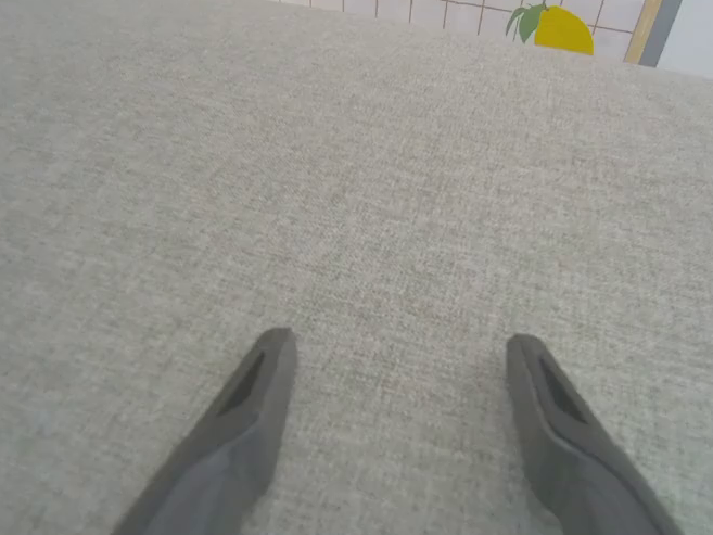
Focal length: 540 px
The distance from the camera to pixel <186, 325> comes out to 108 millimeters.
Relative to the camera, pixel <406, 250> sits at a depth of 128 millimeters.
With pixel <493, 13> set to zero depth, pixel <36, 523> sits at -638 millimeters.
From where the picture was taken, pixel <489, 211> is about 142 millimeters away.
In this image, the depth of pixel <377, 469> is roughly 88 millimeters.
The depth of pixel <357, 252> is 126 millimeters.
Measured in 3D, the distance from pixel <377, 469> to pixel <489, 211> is 80 millimeters.
